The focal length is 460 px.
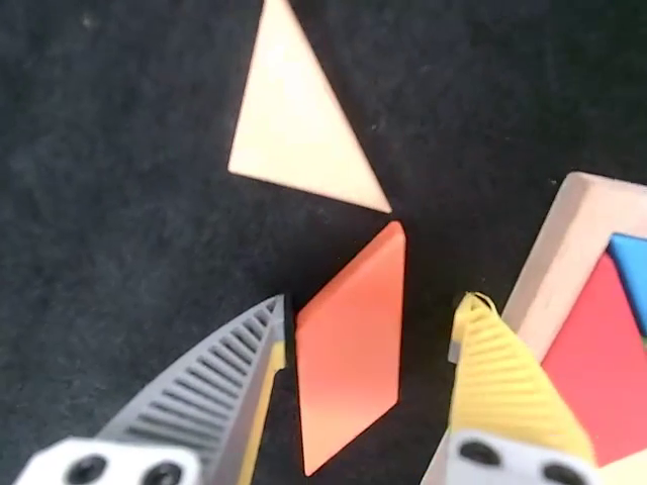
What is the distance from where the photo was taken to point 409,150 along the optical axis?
100 millimetres

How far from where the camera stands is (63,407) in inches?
4.98

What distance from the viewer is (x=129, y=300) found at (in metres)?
0.113

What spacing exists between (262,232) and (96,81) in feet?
0.151

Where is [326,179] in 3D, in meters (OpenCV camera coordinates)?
(0.003, -0.013, 0.103)

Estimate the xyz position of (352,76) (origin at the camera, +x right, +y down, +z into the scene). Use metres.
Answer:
(0.008, -0.032, 0.093)

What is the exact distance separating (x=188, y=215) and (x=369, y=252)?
4.3 centimetres

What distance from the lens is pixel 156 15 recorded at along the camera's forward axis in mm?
87

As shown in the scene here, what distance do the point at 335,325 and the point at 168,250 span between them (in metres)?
0.045

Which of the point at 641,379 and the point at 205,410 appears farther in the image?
the point at 641,379

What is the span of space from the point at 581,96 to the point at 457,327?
5.7 centimetres

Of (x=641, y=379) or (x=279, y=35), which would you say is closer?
(x=279, y=35)

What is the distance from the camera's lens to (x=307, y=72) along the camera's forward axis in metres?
0.094

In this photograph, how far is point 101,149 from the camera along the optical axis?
98 mm

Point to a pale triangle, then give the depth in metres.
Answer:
[298,125], 0.098 metres

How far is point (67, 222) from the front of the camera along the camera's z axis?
104 millimetres

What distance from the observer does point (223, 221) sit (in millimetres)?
105
